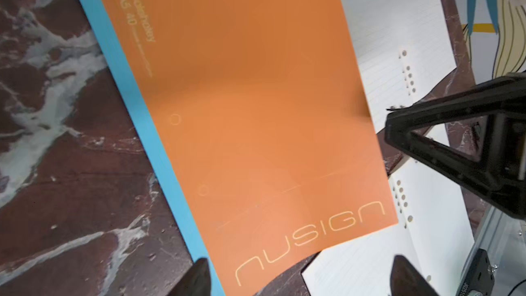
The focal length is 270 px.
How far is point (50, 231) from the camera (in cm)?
13.9
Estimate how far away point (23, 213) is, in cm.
13.4
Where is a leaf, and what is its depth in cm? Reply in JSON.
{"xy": [513, 19], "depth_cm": 48.1}
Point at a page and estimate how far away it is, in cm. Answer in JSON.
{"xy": [429, 199], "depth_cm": 37.2}
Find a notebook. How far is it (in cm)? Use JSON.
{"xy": [224, 38], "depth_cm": 18.0}
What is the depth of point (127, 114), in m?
0.16
